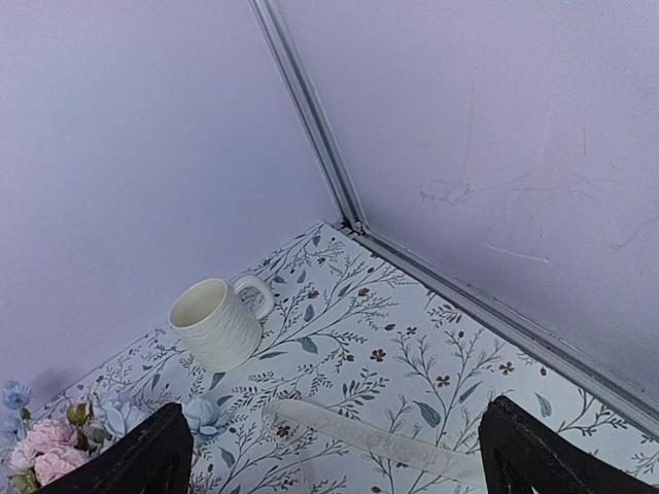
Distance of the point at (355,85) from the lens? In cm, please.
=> The point at (355,85) lies at roughly 41.6 centimeters from the camera.
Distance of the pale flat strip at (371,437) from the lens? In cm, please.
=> The pale flat strip at (371,437) lies at roughly 28.3 centimeters from the camera.
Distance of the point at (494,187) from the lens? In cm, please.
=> The point at (494,187) lies at roughly 31.4 centimeters from the camera.
